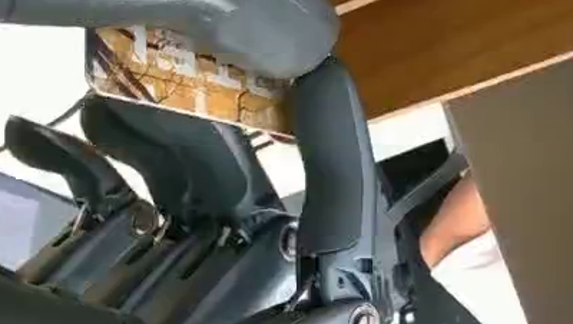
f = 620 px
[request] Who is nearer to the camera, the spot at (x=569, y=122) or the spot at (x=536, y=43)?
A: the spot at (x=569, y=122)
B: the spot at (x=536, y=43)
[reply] B
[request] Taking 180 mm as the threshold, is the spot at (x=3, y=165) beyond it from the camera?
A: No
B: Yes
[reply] B
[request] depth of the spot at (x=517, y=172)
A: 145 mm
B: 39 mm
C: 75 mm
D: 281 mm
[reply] D
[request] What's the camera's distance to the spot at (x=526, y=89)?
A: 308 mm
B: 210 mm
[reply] A
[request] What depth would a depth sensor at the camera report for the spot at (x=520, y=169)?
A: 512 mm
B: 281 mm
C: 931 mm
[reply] B
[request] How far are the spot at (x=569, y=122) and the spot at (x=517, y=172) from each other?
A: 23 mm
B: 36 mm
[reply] B
